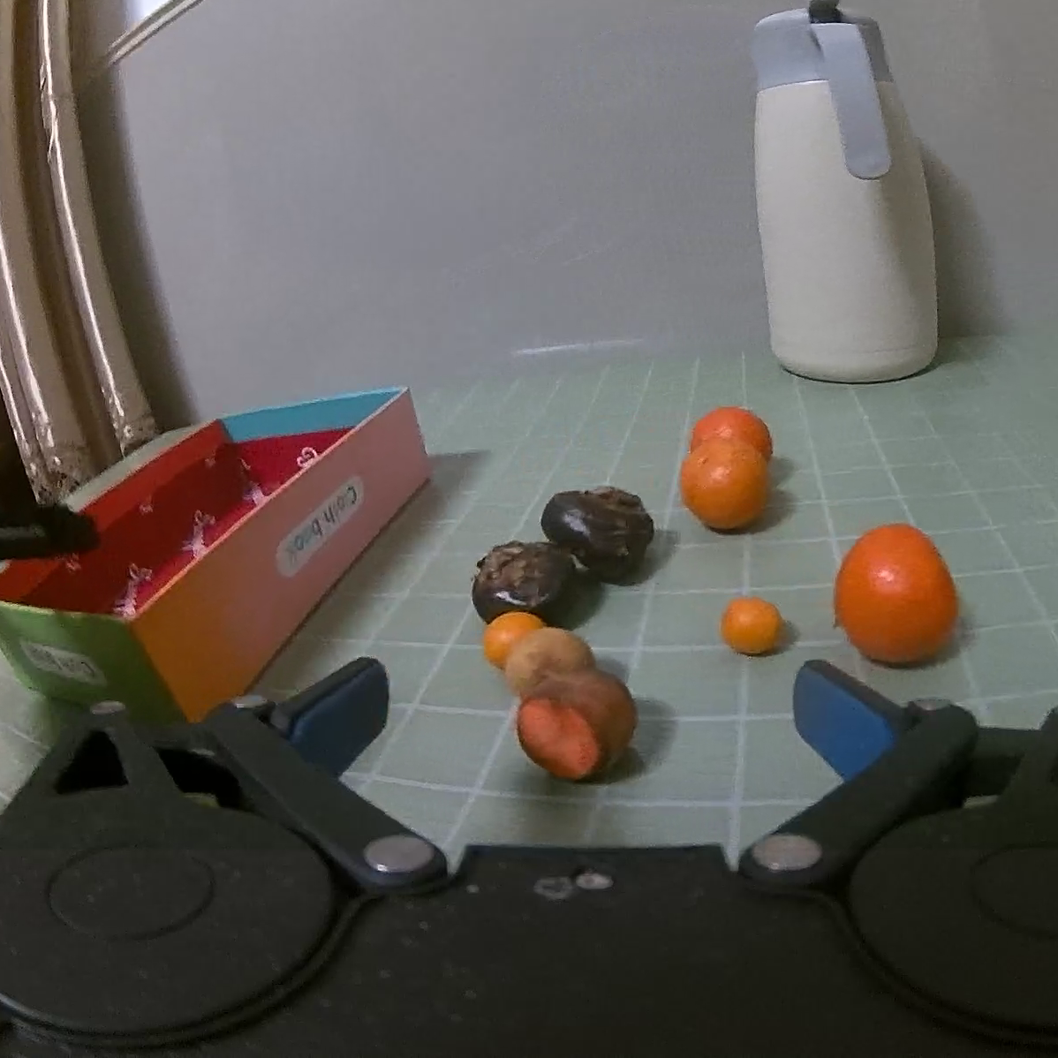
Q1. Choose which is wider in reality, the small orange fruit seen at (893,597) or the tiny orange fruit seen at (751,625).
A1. the small orange fruit

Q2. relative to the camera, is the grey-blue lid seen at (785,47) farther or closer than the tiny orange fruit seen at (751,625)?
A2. farther

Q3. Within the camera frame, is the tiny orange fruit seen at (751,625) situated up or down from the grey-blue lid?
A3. down

